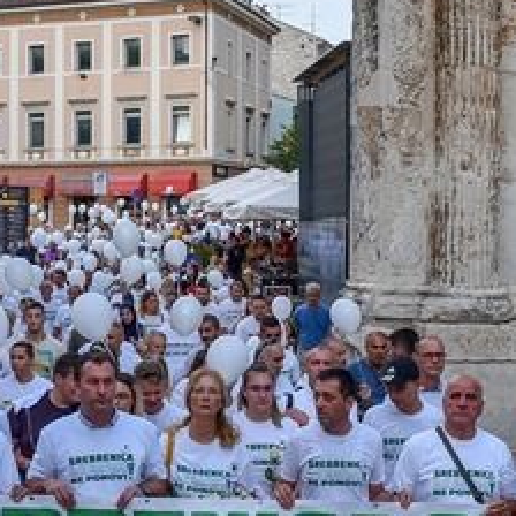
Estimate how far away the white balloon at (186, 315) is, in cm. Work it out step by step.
Opposite edges: (186, 295), (186, 335)
Actual size ≈ 35.2 cm
Apparent size = 335 − 295 = 40 px
Focal length ≈ 1560 px
Depth = focal length × actual size ÷ apparent size = 1560 × 35.2 ÷ 40 = 1372.8 cm
